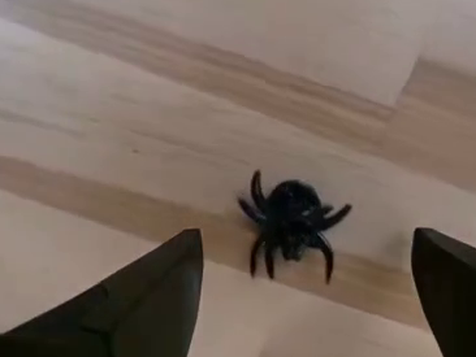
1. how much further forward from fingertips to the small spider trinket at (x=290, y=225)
0.6 centimetres
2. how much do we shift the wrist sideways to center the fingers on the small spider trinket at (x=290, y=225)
left: 0.6 centimetres
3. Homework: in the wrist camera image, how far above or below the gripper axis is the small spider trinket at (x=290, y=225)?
up: 0.3 centimetres
